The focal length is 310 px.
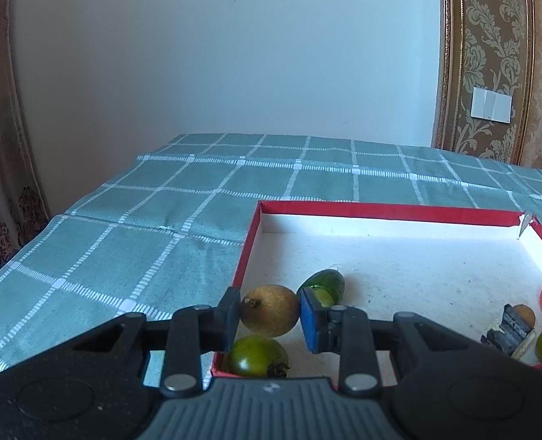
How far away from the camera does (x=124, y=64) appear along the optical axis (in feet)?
2.232

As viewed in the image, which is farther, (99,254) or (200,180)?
(200,180)

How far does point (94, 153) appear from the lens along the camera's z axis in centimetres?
79.1

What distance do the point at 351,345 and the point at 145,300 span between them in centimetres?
19.9

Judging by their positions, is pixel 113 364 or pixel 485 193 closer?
pixel 113 364

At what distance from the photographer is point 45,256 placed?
0.279 meters

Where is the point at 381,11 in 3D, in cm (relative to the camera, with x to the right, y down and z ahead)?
(28.9, -54.3, 63.3)

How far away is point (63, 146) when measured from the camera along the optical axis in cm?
76.6

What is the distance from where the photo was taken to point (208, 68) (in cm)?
70.9

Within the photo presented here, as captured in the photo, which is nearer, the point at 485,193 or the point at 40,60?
the point at 485,193

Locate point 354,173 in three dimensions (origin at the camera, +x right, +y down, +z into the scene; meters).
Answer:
(0.124, -0.069, 0.447)

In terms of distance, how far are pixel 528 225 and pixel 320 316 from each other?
32.8 cm

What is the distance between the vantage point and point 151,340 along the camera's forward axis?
0.089 metres

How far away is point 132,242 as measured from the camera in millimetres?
299

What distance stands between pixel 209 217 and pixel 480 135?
83.7cm

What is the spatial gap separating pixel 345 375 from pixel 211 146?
0.560 metres

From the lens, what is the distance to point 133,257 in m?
0.277
